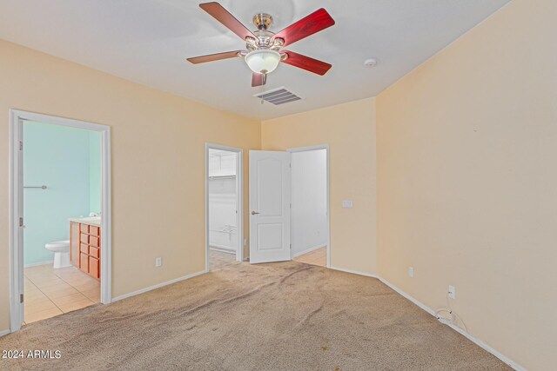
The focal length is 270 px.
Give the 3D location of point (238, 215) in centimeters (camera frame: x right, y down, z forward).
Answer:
(-74, 56, 491)

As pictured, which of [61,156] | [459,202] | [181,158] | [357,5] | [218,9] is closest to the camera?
[218,9]

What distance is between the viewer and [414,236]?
310cm

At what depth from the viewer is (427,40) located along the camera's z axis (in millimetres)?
2463

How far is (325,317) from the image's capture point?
2.77 m

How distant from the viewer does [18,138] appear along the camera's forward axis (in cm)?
251

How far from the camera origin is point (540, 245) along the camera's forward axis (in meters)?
1.77

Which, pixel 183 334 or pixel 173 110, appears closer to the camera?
pixel 183 334

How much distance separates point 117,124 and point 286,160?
9.01 ft

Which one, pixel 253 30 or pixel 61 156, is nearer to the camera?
pixel 253 30

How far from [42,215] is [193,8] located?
4829mm

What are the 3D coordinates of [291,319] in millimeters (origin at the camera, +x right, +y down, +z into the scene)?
(128, 1361, 2730)

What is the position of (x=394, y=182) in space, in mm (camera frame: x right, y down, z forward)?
(1515, -34, 3508)

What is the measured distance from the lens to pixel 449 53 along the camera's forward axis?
254 cm

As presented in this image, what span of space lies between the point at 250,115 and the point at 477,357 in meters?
4.34

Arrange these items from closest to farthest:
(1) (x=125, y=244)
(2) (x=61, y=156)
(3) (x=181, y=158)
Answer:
(1) (x=125, y=244) < (3) (x=181, y=158) < (2) (x=61, y=156)

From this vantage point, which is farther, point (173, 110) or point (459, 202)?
point (173, 110)

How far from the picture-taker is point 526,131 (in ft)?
6.12

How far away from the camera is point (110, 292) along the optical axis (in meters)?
3.10

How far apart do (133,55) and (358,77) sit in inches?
98.2

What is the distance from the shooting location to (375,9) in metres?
2.03

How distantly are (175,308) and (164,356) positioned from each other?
0.88 meters

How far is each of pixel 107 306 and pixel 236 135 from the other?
3.11m
